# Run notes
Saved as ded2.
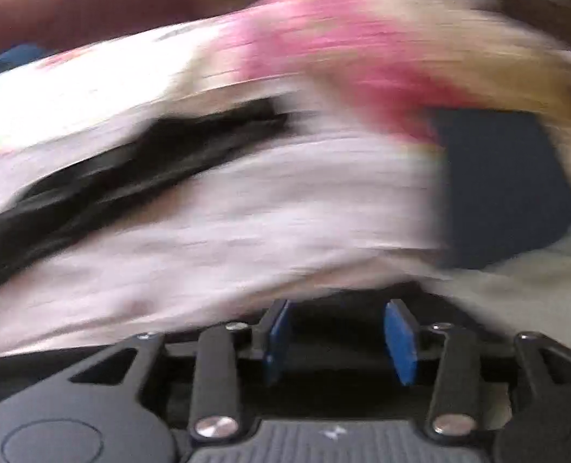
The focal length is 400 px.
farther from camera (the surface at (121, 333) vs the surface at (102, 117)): the surface at (102, 117)
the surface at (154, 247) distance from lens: 34.5 cm
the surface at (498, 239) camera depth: 27.8 cm
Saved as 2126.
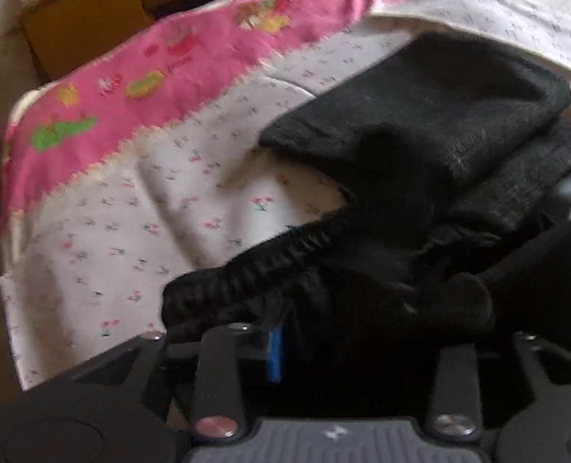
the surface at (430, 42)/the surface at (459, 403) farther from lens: the surface at (430, 42)
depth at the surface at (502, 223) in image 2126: 21.5 cm
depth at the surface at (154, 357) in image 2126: 7.8 cm
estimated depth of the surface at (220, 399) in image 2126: 6.5 cm
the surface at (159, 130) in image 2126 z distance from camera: 45.7 cm
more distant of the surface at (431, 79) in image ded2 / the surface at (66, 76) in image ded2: the surface at (66, 76) in image ded2
